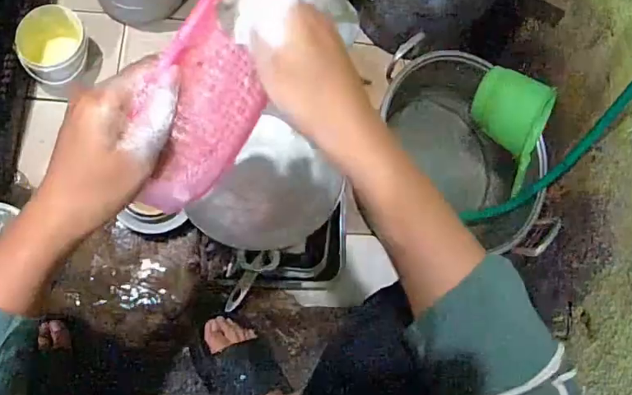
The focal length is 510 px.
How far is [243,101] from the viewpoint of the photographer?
1.077 feet

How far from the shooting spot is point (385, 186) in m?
0.312

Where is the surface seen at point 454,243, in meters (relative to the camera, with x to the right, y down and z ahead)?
(0.091, 0.030, 0.318)

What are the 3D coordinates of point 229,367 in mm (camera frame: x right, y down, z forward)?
(-115, 254, 719)

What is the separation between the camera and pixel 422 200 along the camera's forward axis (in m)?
0.314

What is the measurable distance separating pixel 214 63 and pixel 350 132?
0.098 metres

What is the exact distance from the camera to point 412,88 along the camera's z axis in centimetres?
91.6

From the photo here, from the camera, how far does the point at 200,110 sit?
1.036ft

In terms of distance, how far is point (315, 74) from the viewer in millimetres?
310

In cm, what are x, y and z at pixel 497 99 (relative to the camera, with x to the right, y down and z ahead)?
(31.7, -15.1, 81.5)

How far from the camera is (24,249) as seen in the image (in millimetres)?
276

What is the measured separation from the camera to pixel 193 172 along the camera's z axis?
0.335 meters

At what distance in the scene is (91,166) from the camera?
0.904 ft
